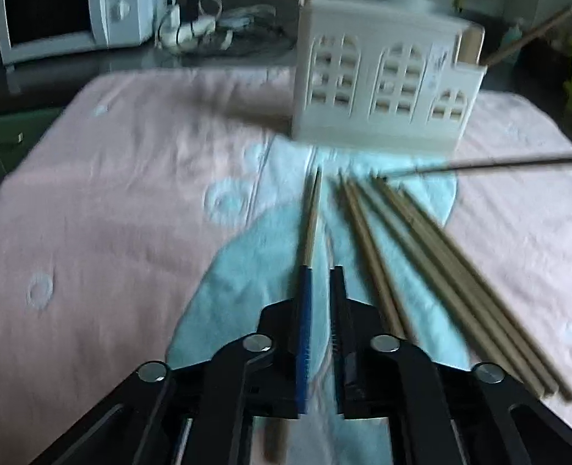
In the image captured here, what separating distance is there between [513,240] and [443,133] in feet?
0.45

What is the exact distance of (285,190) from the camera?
0.28 m

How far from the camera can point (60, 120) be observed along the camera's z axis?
35.3 cm

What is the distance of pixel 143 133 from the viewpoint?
0.33 m

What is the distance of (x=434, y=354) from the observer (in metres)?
0.19

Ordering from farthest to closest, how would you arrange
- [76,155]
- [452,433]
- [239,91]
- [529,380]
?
[239,91], [76,155], [529,380], [452,433]

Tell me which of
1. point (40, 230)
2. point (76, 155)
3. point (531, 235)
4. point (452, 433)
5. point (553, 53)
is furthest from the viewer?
point (553, 53)

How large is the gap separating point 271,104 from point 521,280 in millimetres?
331

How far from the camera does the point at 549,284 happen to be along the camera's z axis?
0.713ft

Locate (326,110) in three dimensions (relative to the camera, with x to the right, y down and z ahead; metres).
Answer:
(0.038, -0.117, 0.308)

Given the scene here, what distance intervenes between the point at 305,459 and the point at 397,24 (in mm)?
320

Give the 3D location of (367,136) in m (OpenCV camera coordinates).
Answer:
(0.081, -0.096, 0.324)

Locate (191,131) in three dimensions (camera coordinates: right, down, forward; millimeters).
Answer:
(-102, -104, 339)

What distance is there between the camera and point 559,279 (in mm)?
221

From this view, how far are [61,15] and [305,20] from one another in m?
0.64

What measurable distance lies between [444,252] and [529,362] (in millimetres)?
109

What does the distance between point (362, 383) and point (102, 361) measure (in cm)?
16.5

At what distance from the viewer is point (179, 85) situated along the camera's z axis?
422 millimetres

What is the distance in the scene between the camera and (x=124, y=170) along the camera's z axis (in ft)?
0.94

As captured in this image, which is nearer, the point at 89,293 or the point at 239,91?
the point at 89,293

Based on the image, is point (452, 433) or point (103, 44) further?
point (103, 44)

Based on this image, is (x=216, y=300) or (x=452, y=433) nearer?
(x=452, y=433)

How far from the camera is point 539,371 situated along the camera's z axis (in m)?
0.17
